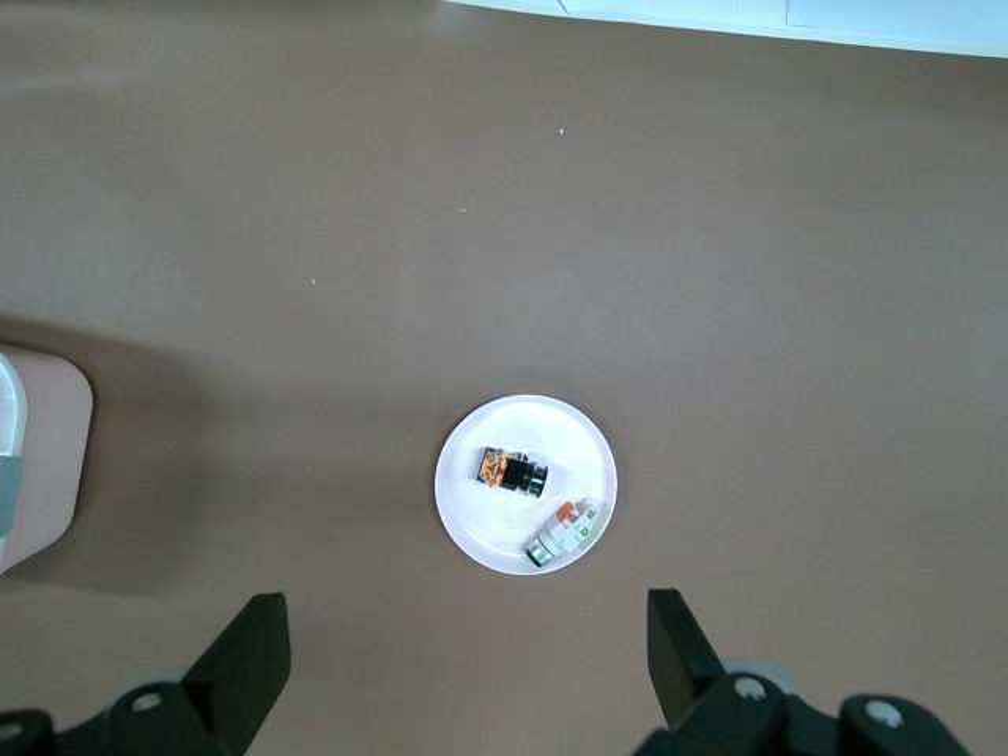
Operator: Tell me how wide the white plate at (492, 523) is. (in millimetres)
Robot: roughly 185 millimetres
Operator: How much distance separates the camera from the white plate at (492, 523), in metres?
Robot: It's roughly 0.631 metres from the lens.
